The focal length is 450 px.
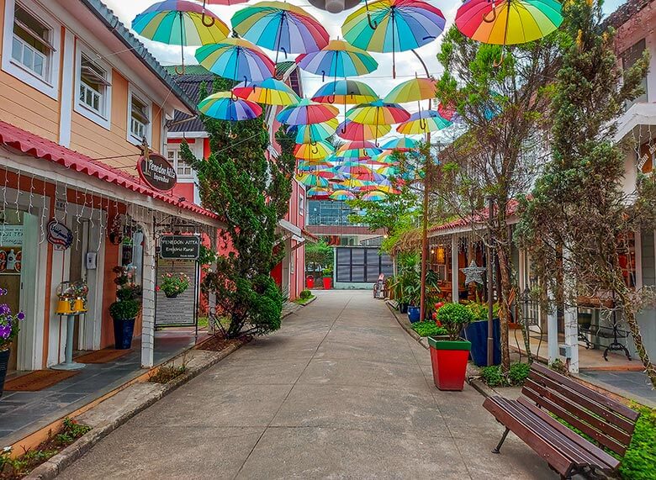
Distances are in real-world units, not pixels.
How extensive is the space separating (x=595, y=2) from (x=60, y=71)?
730 centimetres

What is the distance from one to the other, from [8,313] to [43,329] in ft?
7.00

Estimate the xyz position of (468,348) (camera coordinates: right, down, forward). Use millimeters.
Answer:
(2051, 1589, 6531)

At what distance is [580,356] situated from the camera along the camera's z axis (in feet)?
27.9

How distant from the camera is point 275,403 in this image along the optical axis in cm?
578

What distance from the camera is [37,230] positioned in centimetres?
695

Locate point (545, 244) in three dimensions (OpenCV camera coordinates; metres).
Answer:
(2.57, 0.05, 5.28)

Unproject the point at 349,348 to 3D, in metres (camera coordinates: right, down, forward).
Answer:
(0.47, 2.36, 9.71)

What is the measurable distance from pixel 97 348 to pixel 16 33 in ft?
18.4

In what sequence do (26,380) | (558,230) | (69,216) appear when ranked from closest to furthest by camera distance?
(558,230) < (26,380) < (69,216)

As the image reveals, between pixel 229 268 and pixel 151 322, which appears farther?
pixel 229 268

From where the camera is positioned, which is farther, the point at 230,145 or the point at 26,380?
the point at 230,145

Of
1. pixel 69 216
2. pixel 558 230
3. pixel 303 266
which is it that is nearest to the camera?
pixel 558 230

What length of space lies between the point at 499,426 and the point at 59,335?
6.89 m

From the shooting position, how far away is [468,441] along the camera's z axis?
15.4 feet

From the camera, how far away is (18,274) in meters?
6.98

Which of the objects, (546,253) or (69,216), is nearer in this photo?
(546,253)

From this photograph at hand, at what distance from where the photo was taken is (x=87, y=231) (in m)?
8.57

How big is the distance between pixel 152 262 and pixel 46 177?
128 inches

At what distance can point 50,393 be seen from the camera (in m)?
5.74

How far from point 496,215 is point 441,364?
2.55 m

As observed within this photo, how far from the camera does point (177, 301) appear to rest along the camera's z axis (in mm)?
11289

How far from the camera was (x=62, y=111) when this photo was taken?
6895mm
